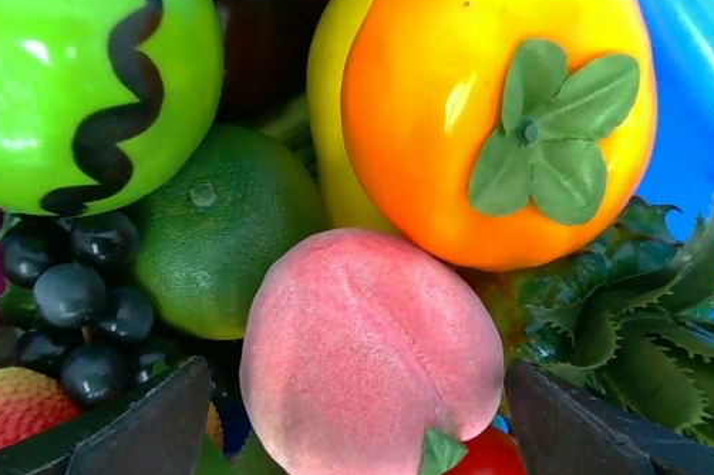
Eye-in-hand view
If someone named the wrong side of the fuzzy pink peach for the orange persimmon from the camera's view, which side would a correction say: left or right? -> right
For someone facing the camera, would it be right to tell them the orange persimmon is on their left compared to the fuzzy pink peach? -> yes
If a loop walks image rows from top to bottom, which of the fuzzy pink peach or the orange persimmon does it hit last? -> the fuzzy pink peach
